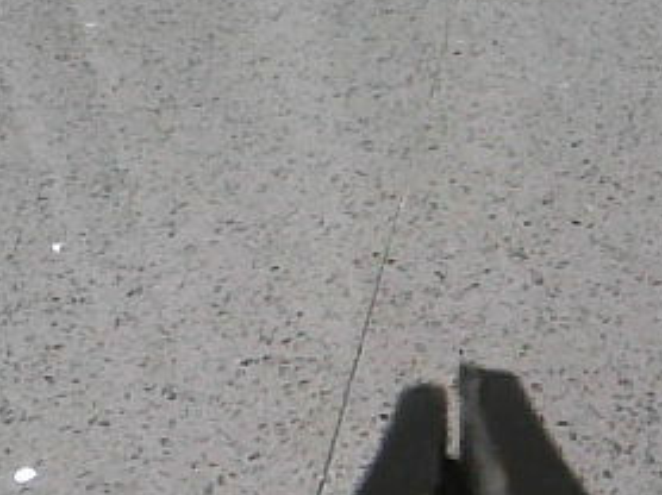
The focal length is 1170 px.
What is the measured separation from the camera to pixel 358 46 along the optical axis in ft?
1.55

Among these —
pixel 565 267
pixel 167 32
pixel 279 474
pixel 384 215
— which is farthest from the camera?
pixel 167 32

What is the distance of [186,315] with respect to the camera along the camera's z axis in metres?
0.36

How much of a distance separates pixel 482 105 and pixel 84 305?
16.0 cm

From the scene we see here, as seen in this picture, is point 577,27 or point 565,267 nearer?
point 565,267

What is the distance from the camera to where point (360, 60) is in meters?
0.47

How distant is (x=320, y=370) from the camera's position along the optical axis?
13.46 inches

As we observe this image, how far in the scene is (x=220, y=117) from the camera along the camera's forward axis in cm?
44.5

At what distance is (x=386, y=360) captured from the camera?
0.34 metres

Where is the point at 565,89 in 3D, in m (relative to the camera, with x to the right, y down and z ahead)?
(0.089, -0.060, 0.437)

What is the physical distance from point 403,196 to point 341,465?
4.42 inches

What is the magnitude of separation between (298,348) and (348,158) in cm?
9.2

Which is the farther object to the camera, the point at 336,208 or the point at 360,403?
the point at 336,208

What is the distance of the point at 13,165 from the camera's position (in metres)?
0.43

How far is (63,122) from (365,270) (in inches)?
5.85

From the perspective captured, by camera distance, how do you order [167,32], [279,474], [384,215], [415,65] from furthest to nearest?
[167,32]
[415,65]
[384,215]
[279,474]

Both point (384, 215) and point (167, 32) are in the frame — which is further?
point (167, 32)

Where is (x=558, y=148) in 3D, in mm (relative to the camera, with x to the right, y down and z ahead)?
(80, -35, 409)

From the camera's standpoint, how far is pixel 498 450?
9.7 cm

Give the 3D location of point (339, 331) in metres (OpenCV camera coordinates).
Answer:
(0.003, 0.025, 0.352)

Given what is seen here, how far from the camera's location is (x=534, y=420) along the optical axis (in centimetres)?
10.4

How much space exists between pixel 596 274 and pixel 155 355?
13.4 cm

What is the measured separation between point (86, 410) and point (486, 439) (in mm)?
257
